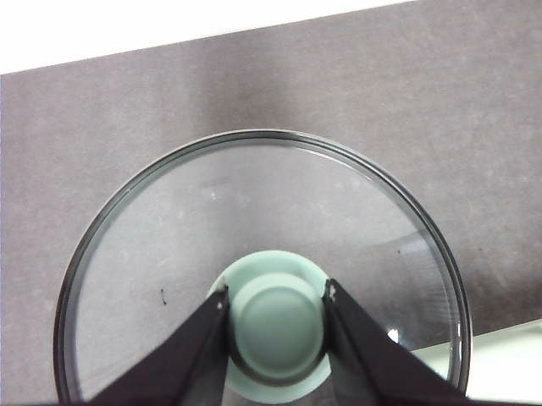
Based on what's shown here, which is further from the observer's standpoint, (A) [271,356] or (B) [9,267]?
(B) [9,267]

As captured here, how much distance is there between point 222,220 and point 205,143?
0.21 meters

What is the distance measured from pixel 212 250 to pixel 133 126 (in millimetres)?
166

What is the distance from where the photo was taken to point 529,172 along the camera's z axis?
40.6cm

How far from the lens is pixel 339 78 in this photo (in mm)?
438

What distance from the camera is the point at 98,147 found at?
1.334ft

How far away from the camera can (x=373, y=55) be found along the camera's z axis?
448mm

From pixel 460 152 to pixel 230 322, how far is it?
1.247 feet

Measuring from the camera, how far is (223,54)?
445 mm

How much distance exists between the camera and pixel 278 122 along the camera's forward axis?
420mm

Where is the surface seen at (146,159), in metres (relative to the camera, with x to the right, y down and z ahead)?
(-0.137, -0.046, 0.404)

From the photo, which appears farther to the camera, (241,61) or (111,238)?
(241,61)

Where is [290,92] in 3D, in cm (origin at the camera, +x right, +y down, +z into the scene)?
(1.5, -12.4, 43.1)

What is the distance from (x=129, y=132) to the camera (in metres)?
0.41

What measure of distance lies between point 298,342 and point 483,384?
8.86 inches

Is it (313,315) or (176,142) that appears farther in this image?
(176,142)

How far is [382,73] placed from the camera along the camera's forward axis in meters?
0.44
